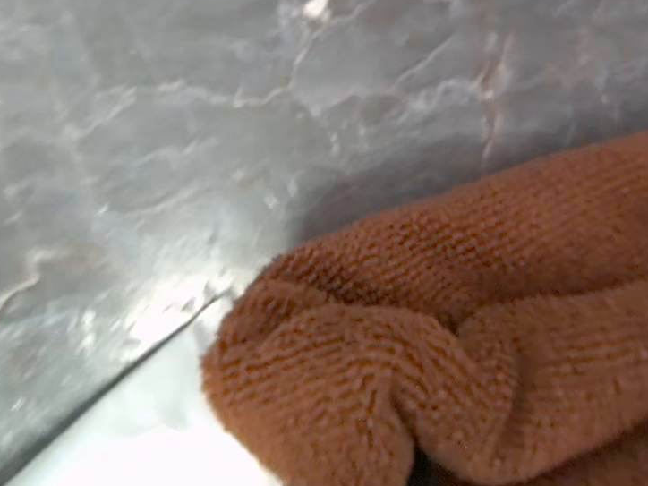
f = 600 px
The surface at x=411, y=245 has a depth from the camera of 3.5 inches.
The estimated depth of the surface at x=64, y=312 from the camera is 4.7 inches.
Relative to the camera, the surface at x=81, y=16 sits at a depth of 3.9 inches.
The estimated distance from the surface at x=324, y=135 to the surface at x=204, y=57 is 0.9 inches.
